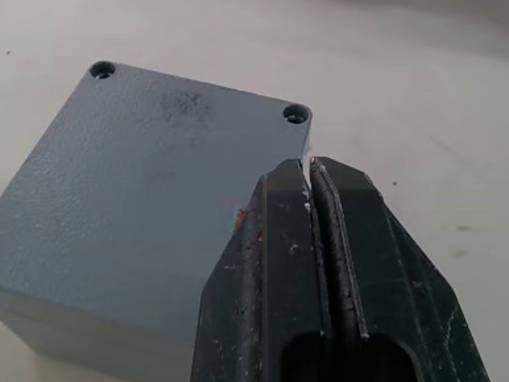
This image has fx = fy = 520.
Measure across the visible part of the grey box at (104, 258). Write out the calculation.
Real size ~ 8.9 cm
Opposite edges: (57, 356), (192, 80)
Apparent size = sqrt((192 - 57)**2 + (356 - 80)**2) = 307 px
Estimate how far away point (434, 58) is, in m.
0.253
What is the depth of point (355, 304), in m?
0.060
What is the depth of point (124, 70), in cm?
16.3
